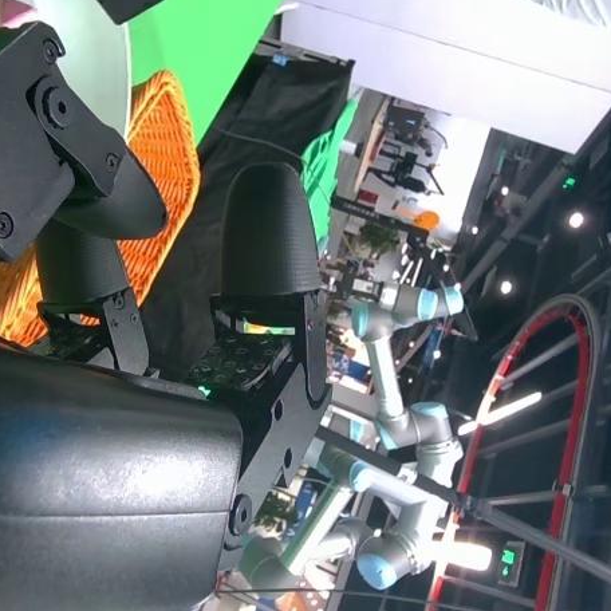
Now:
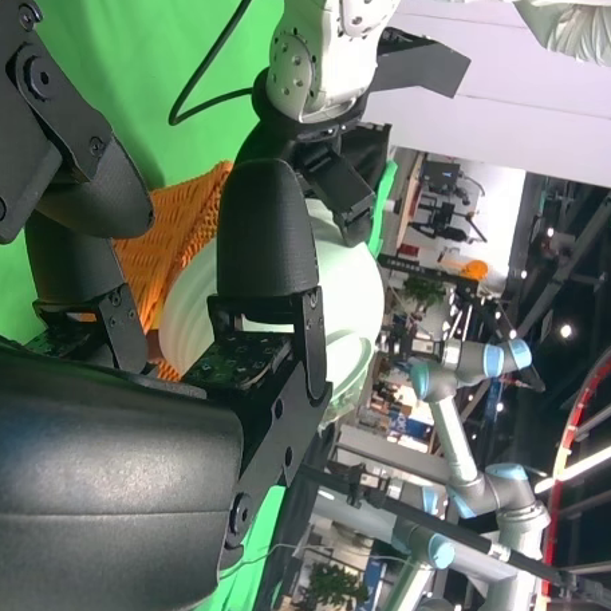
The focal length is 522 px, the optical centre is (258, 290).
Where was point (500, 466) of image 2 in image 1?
[425, 405]
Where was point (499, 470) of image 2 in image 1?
[423, 408]
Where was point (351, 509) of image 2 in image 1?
hidden
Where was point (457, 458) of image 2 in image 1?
[386, 395]
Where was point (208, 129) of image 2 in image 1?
[155, 39]
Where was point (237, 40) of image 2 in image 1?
out of view
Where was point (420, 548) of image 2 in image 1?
[342, 473]
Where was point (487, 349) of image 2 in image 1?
[422, 293]
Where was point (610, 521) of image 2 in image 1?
[520, 461]
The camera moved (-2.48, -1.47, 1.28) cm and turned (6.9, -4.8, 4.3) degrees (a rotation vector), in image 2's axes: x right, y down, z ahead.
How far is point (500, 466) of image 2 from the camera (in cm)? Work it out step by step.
Match in image 1: (425, 405)
Lens distortion: small
Corrected for the turn = (425, 405) rotated by (-6.9, 4.8, -4.3) degrees = (493, 462)
Parallax in x = 493 - 500 = -7 px, too small to triangulate
Depth by eye ≈ 160.0 cm
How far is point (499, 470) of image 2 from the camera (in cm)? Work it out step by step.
Match in image 1: (423, 408)
Lens distortion: small
Corrected for the turn = (423, 408) rotated by (-6.9, 4.8, -4.3) degrees = (491, 466)
Parallax in x = 491 - 499 = -8 px, too small to triangulate
Depth by eye ≈ 158.7 cm
